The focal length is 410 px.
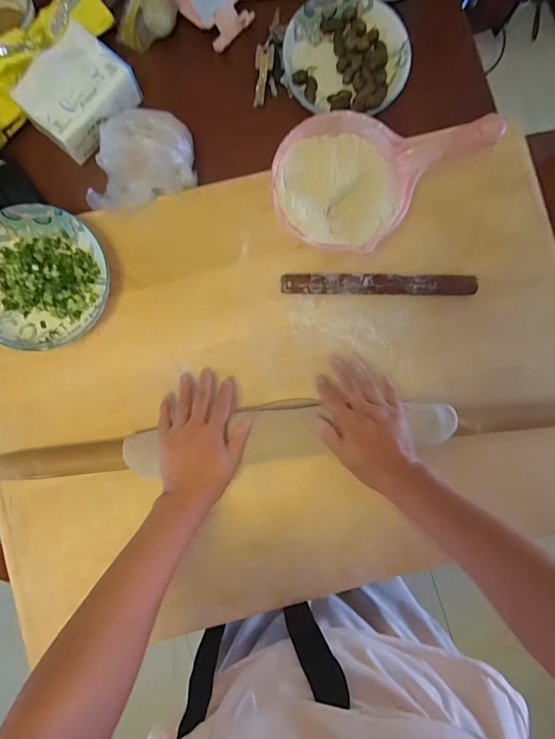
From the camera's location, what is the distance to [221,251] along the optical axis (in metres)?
0.543

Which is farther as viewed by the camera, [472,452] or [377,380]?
[472,452]

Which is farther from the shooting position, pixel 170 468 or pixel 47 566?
pixel 47 566

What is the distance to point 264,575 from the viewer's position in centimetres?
53.4

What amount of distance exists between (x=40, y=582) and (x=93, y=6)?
74.9 centimetres

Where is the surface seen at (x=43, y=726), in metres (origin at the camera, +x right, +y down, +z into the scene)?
(-0.156, 0.239, 0.268)

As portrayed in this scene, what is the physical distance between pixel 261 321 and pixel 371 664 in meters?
0.391

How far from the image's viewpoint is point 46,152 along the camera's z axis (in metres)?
0.569

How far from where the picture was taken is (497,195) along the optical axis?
54.1 centimetres

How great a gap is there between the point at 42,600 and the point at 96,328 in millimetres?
343

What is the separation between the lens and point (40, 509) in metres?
0.516

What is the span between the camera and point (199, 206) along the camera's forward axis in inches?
21.17

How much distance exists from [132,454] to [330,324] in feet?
0.971

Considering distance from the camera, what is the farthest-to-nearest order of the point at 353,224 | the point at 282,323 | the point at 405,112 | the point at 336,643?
the point at 405,112 → the point at 282,323 → the point at 353,224 → the point at 336,643

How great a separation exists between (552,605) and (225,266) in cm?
48.3

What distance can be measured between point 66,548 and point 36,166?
1.697 ft

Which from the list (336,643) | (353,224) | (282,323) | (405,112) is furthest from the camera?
(405,112)

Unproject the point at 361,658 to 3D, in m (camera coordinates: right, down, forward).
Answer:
(0.079, 0.273, 0.387)

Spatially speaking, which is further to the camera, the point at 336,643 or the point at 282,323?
the point at 282,323

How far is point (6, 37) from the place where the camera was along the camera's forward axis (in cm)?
51.0

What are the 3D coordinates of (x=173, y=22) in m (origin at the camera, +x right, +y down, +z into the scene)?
(-0.143, -0.478, 0.564)

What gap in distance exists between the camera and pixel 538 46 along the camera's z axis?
135.0cm

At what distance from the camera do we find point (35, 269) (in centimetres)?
48.8
